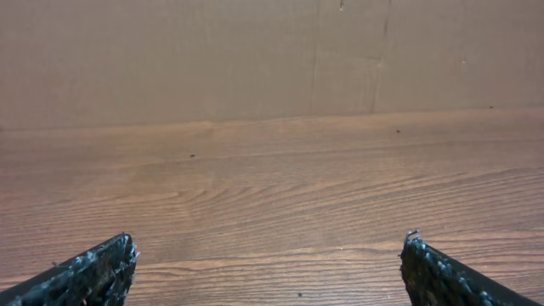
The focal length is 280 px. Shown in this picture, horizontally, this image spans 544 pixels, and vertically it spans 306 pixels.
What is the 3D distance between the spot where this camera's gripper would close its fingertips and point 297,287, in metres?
0.197

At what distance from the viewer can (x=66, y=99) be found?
0.559 m

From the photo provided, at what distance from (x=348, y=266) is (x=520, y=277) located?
0.554 ft

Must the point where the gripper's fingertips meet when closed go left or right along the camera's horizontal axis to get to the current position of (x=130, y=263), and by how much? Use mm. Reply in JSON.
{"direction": "left", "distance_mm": 47}

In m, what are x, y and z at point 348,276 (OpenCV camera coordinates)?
(0.076, 0.123, 0.275)

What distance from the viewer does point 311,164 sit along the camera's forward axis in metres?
0.454

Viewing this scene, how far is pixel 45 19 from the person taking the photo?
0.491 metres

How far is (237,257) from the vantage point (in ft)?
0.975

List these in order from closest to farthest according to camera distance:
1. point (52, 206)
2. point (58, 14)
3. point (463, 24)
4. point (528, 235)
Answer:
1. point (528, 235)
2. point (52, 206)
3. point (58, 14)
4. point (463, 24)

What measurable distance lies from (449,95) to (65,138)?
33.40 inches

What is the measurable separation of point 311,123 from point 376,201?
26.5cm

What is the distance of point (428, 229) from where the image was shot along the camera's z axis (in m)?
0.327

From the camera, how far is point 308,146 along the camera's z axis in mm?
507

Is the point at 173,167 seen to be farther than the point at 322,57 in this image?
No

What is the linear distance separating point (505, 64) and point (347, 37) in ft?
1.270

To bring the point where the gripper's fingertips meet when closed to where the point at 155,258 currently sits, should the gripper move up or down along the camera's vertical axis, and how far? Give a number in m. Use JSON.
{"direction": "down", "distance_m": 0.080}

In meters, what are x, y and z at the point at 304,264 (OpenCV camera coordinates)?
(0.033, 0.116, 0.287)

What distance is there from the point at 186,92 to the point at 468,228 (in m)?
0.533

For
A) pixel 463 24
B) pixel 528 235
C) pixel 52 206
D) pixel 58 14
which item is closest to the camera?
pixel 528 235

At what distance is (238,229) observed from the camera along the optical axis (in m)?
0.333

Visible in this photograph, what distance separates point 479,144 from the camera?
0.509 metres

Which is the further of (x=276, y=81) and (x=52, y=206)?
(x=276, y=81)

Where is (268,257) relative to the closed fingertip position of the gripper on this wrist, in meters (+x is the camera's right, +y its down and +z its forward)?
(-0.004, 0.078, 0.200)

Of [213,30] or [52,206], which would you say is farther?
[213,30]

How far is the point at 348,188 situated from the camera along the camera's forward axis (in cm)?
39.8

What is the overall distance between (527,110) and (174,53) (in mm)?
809

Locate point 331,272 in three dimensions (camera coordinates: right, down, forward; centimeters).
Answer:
(6.0, 12.1, 27.9)
